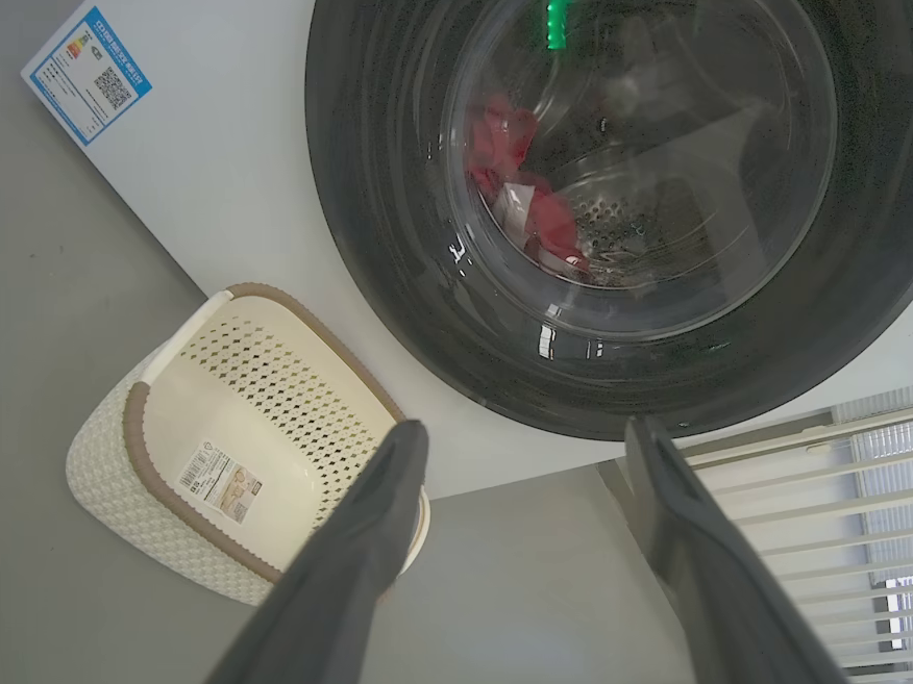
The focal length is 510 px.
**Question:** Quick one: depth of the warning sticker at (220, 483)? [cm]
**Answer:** The warning sticker at (220, 483) sits about 49.4 cm away.

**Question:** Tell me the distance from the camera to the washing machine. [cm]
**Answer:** It's roughly 45.4 cm from the lens.

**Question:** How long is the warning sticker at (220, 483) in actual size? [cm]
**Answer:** About 7.3 cm, I think.

